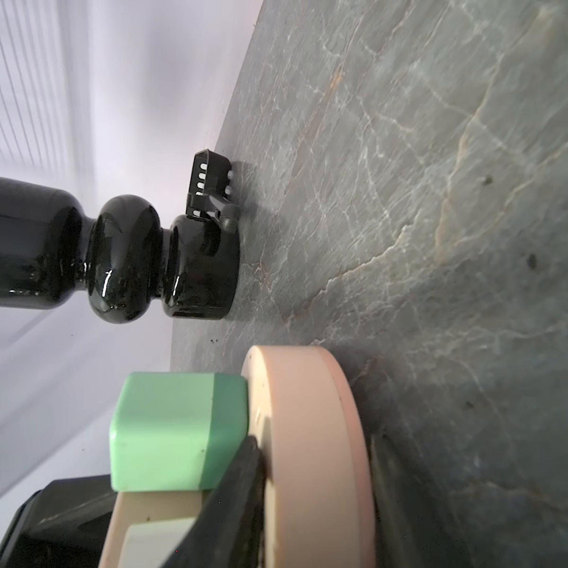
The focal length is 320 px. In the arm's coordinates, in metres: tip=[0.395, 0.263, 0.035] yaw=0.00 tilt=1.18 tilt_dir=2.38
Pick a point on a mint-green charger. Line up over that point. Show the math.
Mint-green charger: pixel (175, 432)
Where the gripper would land: (384, 445)
Error right in the picture ≈ -0.025 m
Error up in the picture ≈ 0.005 m
Picture right, in the arm's axes = (cos(yaw), sin(yaw)) = (cos(0.00), sin(0.00)) = (1.000, 0.000)
Picture up, in the arm's axes = (-sin(yaw), cos(yaw)) = (0.000, 1.000)
Move = error right × picture right + error up × picture up = -0.025 × (1.000, 0.000) + 0.005 × (0.000, 1.000) = (-0.025, 0.005) m
Target = tip + move = (0.395, 0.263) + (-0.025, 0.005) = (0.370, 0.268) m
Distance to move = √((-0.025)² + 0.005²) = 0.025 m
Lined up already (within 0.02 m)? 0.025 ≥ 0.02, so no
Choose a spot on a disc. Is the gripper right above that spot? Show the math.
Disc: pixel (313, 442)
Where the gripper would land: (384, 445)
Error right in the picture ≈ 0.017 m (measured in the arm's xy plane; from this camera angle, the point appears left of the landing spot)
Error up in the picture ≈ 0.008 m
Picture right, in the arm's axes = (cos(yaw), sin(yaw)) = (cos(0.00), sin(0.00)) = (1.000, 0.000)
Picture up, in the arm's axes = (-sin(yaw), cos(yaw)) = (0.000, 1.000)
Move = error right × picture right + error up × picture up = 0.017 × (1.000, 0.000) + 0.008 × (0.000, 1.000) = (0.017, 0.008) m
Target = tip + move = (0.395, 0.263) + (0.017, 0.008) = (0.412, 0.271) m
Distance to move = √(0.017² + 0.008²) = 0.019 m
Lined up (within 0.02 m)? 0.019 < 0.02, so yes
